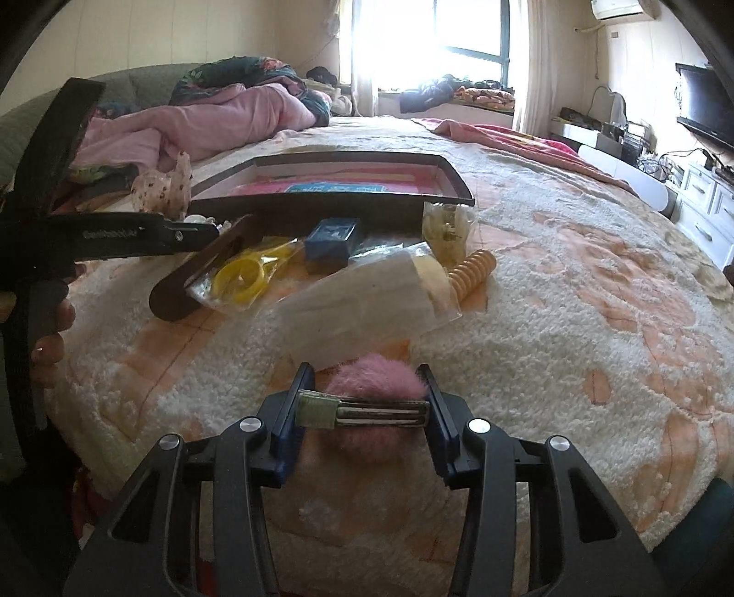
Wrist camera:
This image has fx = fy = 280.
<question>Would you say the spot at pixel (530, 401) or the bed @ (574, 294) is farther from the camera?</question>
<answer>The bed @ (574, 294)</answer>
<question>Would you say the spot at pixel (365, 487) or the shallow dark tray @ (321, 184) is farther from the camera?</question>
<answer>The shallow dark tray @ (321, 184)</answer>
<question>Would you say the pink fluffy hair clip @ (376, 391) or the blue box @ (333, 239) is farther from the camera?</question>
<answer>The blue box</answer>
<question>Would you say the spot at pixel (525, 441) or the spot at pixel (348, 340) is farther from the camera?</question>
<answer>The spot at pixel (348, 340)</answer>
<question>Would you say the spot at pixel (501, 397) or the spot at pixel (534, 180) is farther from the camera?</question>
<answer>The spot at pixel (534, 180)</answer>
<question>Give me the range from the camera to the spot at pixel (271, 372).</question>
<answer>12.6 cm</answer>
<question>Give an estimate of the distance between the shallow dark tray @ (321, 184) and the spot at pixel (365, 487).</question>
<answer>33.7 cm</answer>
